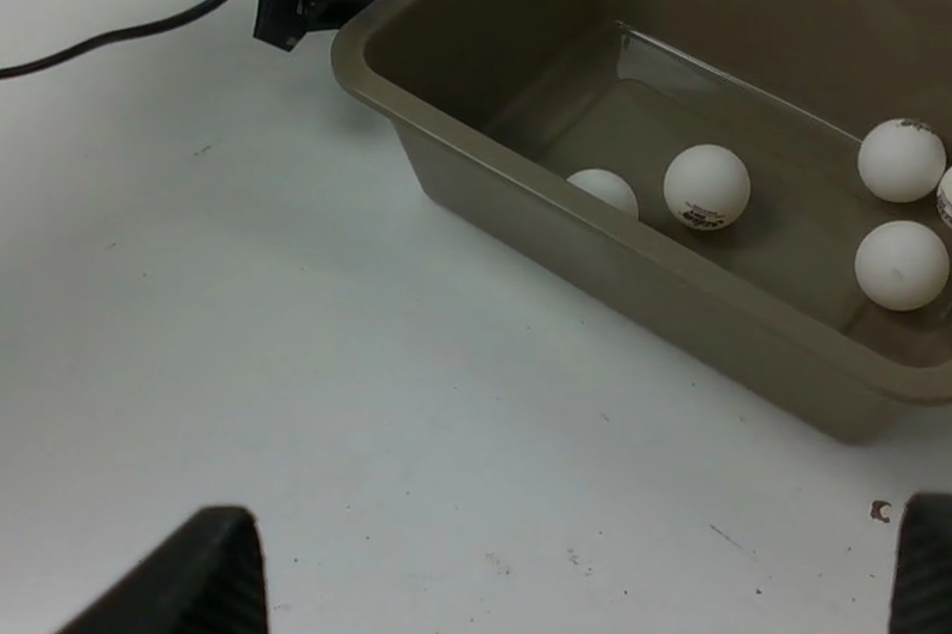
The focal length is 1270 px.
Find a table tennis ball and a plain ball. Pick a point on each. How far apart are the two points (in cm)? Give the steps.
Table tennis ball: at (705, 176), depth ≈ 58.5 cm
Plain ball: at (899, 148), depth ≈ 59.5 cm
Gap in the image plane ≈ 9.3 cm
Depth gap = 59.5 - 58.5 = 1.0 cm
Total distance = √(gap in the image plane² + depth gap²) = √(9.3² + 1.0²) = 9.4 cm
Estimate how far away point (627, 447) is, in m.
0.536
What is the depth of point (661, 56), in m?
0.697
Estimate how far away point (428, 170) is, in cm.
59.0
